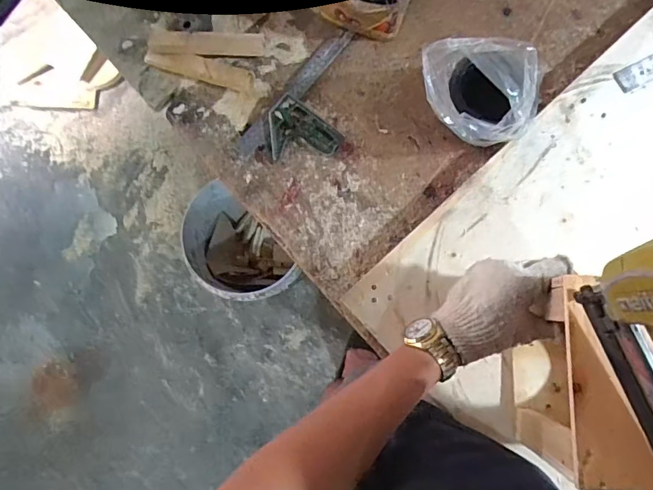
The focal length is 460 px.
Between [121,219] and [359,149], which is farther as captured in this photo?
[121,219]

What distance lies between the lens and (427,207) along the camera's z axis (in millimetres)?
604

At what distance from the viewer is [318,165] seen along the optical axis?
619 millimetres

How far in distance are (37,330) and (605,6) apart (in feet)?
4.897

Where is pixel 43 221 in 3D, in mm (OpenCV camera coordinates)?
(-806, -67, 1359)

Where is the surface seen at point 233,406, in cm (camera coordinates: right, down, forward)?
(-26.2, 45.6, 132.7)

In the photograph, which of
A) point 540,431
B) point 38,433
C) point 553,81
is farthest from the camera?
point 38,433

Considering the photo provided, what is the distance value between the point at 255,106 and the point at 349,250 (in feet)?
0.764

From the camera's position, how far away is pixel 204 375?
1.335 metres

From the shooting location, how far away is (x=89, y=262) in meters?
1.355

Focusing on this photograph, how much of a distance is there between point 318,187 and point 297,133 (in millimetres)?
78

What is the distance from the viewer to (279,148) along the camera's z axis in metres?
0.620

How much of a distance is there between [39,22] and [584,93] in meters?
1.454

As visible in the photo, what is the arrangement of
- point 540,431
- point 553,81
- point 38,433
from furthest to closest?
point 38,433 > point 553,81 > point 540,431

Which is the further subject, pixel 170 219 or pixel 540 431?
pixel 170 219

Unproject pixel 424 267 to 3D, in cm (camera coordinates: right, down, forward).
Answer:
(12.0, 2.7, 56.1)

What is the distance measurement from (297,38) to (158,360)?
101.1 centimetres

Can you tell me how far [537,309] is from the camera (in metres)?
0.441

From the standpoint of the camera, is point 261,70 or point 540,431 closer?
point 540,431

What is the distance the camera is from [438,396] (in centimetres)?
53.4

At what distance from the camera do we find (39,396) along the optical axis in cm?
132.0

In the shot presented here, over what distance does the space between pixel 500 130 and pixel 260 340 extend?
995mm

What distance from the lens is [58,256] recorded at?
136.2 centimetres
